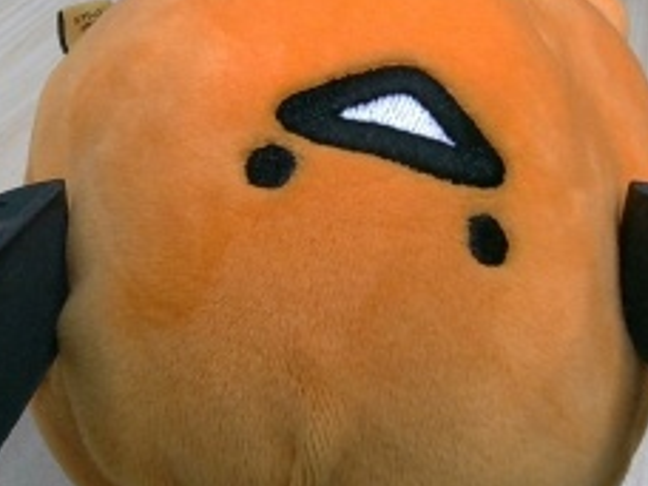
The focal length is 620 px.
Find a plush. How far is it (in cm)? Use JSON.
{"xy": [348, 132], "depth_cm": 7.6}
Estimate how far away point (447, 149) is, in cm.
7.5
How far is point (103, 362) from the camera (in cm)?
7.8
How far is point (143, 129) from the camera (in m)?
0.079
